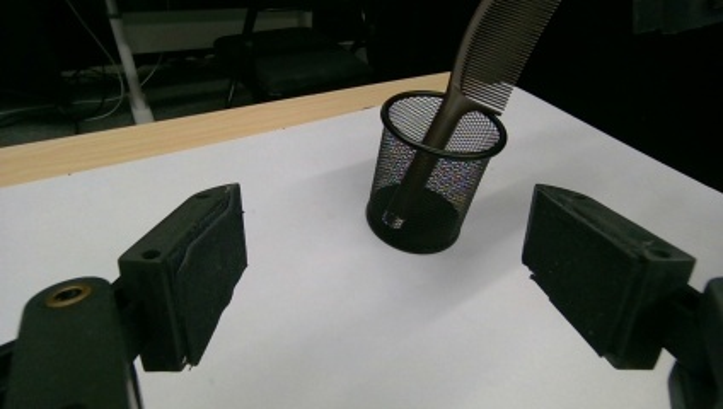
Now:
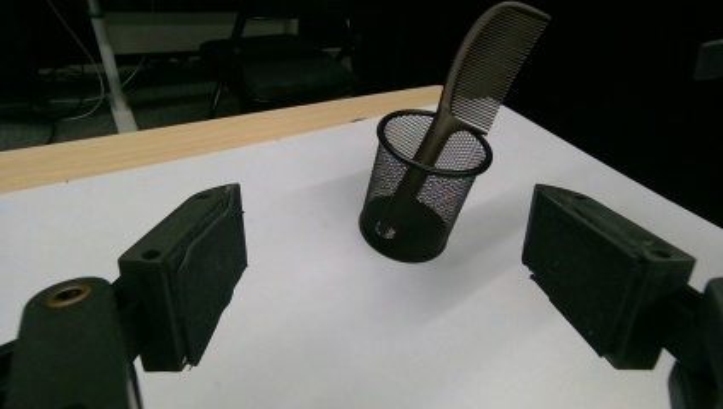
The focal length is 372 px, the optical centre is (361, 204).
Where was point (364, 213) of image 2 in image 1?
[370, 202]
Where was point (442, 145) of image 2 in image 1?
[453, 127]
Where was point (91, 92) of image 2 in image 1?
[112, 92]
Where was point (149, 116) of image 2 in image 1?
[167, 114]
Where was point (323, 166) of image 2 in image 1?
[330, 155]
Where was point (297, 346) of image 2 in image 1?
[298, 342]
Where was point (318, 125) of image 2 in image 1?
[326, 114]
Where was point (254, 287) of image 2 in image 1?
[255, 280]
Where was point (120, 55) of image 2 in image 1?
[138, 54]
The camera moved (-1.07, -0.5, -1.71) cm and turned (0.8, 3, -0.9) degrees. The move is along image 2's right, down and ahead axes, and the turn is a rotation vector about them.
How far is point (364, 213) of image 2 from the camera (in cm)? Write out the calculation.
Match in image 1: (370, 202)
Lens distortion: small
Without the rotation = (370, 202) rotated by (-0.8, -3, 0.9) degrees = (351, 207)
Shift in x = 351 − 364 = -13 px
Pixels from centre = 351 − 361 = -10 px
Depth = (focal length × move right − pixels from centre × move ahead) ÷ shift = (372 × (-1.07) − (-10) × (-1.71)) ÷ (-13) = (-398.04 − 17.1) ÷ (-13) = -415.14 ÷ (-13) = 31.9 cm
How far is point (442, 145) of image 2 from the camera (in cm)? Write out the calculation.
Match in image 1: (453, 127)
Lens distortion: small
Without the rotation = (453, 127) rotated by (-0.8, -3, 0.9) degrees = (433, 135)
Shift in y = 135 − 145 = -10 px
Pixels from centre = 135 − 204 = -69 px
Depth = (focal length × move down − pixels from centre × move ahead) ÷ shift = (372 × (-0.5) − (-69) × (-1.71)) ÷ (-10) = (-186 − 117.99) ÷ (-10) = -303.99 ÷ (-10) = 30.4 cm
